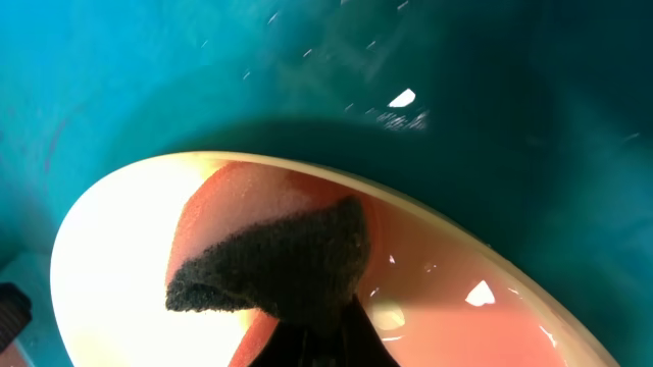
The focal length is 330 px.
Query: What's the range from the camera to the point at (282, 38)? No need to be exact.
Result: approx. 3 inches
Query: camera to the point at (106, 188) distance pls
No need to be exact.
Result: approx. 4 inches
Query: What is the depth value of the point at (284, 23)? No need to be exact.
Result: approx. 3 inches
